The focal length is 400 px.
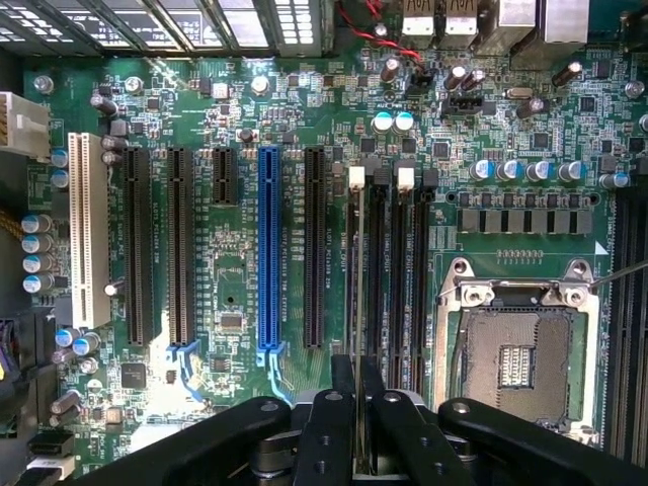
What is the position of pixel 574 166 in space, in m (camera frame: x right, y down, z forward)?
(0.111, -0.036, 0.174)

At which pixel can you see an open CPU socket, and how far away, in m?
[516,349], 0.186 m

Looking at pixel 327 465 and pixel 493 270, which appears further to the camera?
pixel 493 270

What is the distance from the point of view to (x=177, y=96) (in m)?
0.183

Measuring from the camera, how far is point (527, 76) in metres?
0.180

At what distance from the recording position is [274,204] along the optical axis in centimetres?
17.6

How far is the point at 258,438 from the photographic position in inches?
3.68

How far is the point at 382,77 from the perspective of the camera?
18.0 centimetres

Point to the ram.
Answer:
[356,285]

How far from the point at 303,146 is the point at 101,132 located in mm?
93

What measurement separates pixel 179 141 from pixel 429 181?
114 millimetres

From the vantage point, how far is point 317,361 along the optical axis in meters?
0.189

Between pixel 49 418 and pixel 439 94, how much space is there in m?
0.236

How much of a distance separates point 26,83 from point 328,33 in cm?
14.1

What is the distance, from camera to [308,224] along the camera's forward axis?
18.1 cm

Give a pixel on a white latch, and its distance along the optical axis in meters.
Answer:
(356,179), 0.166 meters

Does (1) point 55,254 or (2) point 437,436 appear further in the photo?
(1) point 55,254

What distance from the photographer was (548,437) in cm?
8.7

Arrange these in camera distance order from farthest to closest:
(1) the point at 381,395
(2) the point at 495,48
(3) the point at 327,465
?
1. (2) the point at 495,48
2. (1) the point at 381,395
3. (3) the point at 327,465

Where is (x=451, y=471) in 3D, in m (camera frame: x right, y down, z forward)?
(0.024, 0.042, 0.074)
